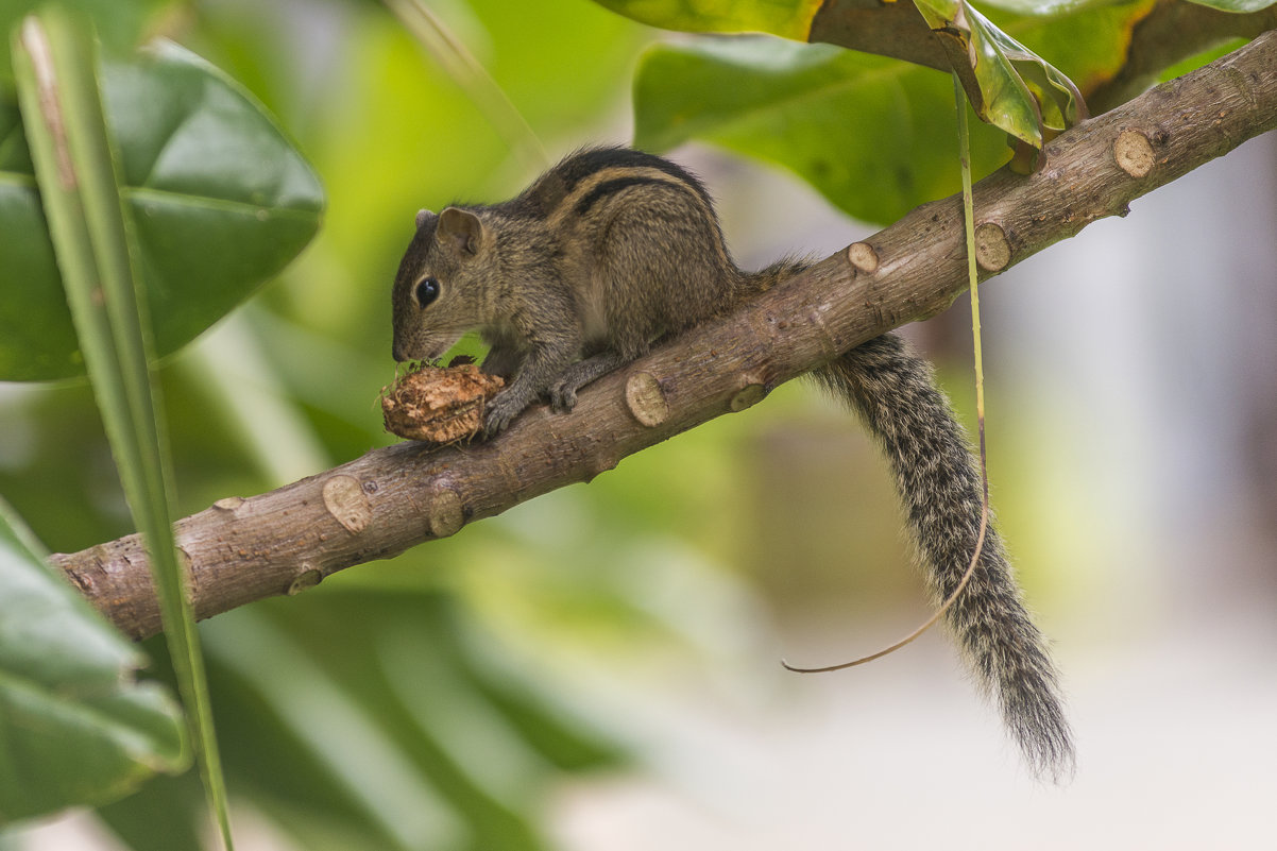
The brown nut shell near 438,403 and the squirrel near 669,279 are 0.101 meters apart.
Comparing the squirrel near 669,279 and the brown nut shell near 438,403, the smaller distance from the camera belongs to the brown nut shell.
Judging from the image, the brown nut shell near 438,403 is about 0.034 meters long.
